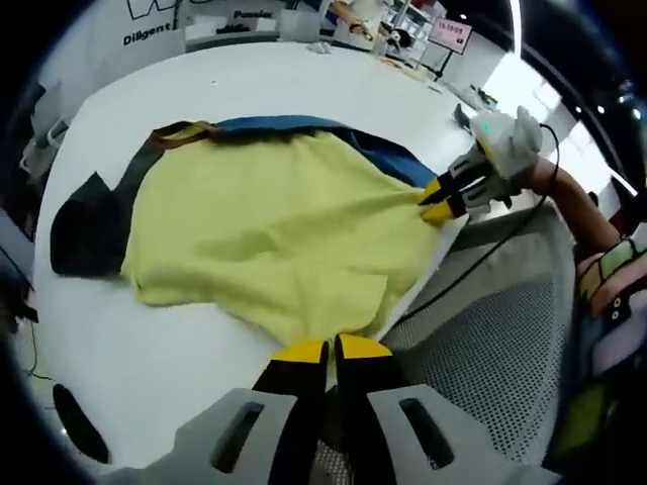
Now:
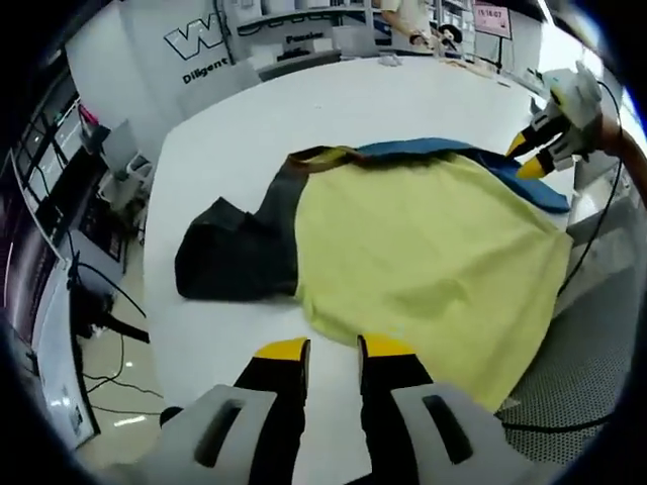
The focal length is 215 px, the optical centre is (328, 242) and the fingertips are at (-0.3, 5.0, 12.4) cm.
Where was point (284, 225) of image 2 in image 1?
[127, 202]
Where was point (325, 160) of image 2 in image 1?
[184, 136]
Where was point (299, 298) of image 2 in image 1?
[125, 274]
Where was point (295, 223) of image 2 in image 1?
[134, 202]
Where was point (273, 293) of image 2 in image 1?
[110, 269]
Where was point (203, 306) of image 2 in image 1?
[67, 282]
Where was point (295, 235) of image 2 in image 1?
[132, 215]
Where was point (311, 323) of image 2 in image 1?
[138, 297]
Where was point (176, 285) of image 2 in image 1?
[50, 260]
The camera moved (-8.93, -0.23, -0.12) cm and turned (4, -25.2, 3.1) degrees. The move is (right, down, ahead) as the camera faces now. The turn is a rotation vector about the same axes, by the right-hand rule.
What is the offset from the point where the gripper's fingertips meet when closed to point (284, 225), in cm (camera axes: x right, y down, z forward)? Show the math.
Match in image 1: (127, 202)
Lens distortion: too large to triangulate
Estimated depth ≈ 24.6 cm
Right of the camera = (x - centre x) × depth / focal length = (284 - 328) × 24.6 / 215 = -5.0 cm
Down from the camera = (y - centre y) × depth / focal length = (225 - 242) × 24.6 / 215 = -1.9 cm
From the fingertips = (right, down, depth) - fingertips = (-5.0, -1.9, 24.6) - (-0.3, 5.0, 12.4) = (-4.7, -6.9, 12.2) cm
If I closed now, would that point be between the fingertips? no
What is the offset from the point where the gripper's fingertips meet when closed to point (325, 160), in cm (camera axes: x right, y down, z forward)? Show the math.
Match in image 1: (184, 136)
Lens distortion: too large to triangulate
Estimated depth ≈ 30.8 cm
Right of the camera ≈ -0.5 cm
Down from the camera ≈ -12.4 cm
From the fingertips = (right, down, depth) - fingertips = (-0.5, -12.4, 30.8) - (-0.3, 5.0, 12.4) = (-0.2, -17.4, 18.4) cm
If I closed now, would that point be between the fingertips? no
